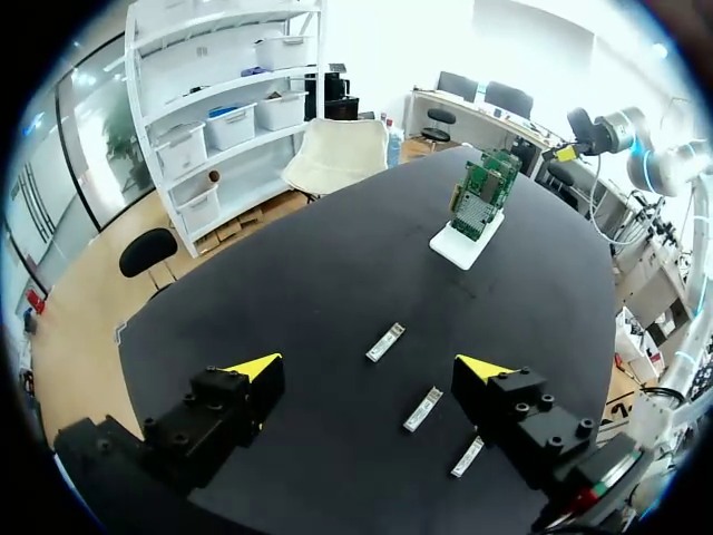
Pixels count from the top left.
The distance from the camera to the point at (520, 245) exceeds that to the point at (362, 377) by 0.171 m.
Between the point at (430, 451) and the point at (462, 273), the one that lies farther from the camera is the point at (462, 273).
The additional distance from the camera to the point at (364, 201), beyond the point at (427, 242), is 0.061 m.
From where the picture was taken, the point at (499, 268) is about 0.368 m away.
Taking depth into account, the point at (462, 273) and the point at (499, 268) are 0.083 m apart.
